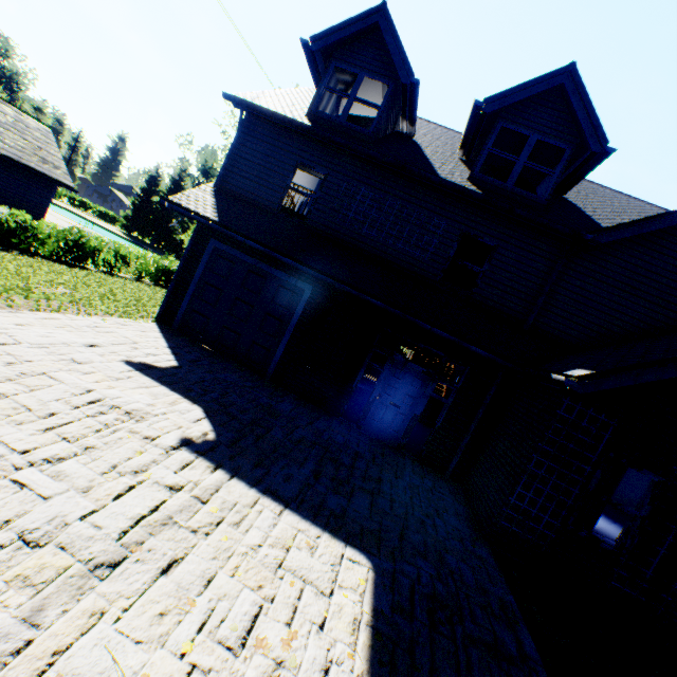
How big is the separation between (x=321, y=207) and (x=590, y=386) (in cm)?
760

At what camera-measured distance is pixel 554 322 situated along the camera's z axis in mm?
8547

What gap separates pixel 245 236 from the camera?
8.64 meters

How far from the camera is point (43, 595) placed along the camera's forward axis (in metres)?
2.60

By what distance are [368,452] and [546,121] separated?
959 centimetres

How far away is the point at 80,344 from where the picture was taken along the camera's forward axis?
6.46 m

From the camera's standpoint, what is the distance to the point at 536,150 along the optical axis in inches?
404

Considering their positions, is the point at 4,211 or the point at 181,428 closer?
the point at 181,428

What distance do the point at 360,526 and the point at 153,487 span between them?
2880 millimetres

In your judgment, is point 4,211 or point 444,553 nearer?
point 444,553

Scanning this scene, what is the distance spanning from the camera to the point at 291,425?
743 cm

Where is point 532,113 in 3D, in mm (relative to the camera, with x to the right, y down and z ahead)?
(5062, -5862, 8828)

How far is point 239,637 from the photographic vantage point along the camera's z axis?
9.55 feet

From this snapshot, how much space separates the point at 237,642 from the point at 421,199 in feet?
30.8

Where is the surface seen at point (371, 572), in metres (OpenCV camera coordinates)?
(0.41, 2.91, 4.21)

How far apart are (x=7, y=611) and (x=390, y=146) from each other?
11204mm

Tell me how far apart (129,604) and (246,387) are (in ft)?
18.9

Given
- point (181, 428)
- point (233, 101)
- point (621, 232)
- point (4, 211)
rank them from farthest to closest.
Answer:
point (4, 211) → point (233, 101) → point (621, 232) → point (181, 428)

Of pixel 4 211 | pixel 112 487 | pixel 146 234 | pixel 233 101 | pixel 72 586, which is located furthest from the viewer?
pixel 146 234

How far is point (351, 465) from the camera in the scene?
22.6 ft

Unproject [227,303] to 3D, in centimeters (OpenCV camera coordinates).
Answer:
(-330, -106, 1011)

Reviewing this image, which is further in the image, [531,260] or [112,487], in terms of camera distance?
[531,260]

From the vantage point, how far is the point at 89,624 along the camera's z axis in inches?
101
